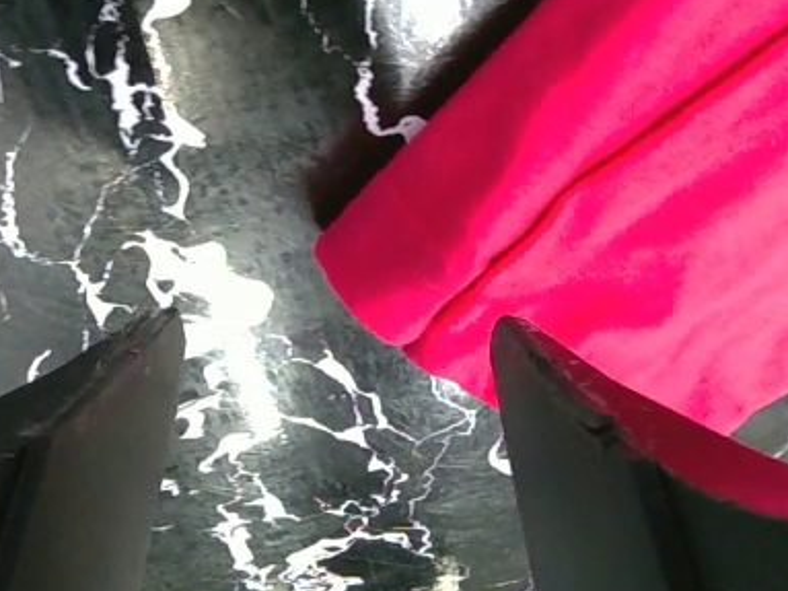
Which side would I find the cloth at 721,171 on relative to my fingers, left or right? right
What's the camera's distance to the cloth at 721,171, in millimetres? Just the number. 172
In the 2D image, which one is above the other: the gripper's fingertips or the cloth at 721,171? the cloth at 721,171
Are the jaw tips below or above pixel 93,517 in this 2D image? above
